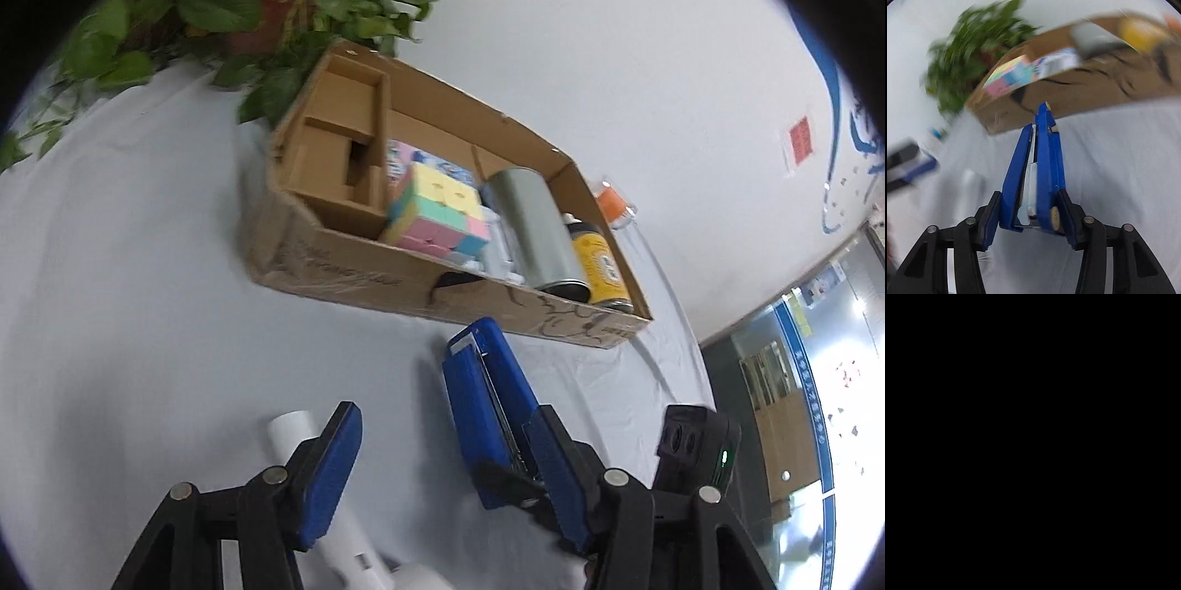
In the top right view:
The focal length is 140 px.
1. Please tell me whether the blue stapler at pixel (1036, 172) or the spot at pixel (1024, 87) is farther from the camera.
spot at pixel (1024, 87)
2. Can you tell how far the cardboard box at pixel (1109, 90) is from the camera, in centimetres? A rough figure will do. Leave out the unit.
15
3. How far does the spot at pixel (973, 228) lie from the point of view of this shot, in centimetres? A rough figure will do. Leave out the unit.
6
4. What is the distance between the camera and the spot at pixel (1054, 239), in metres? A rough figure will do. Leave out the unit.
0.11
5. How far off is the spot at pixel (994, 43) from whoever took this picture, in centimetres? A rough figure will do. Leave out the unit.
36
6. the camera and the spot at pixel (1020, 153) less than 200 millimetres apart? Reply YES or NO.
YES
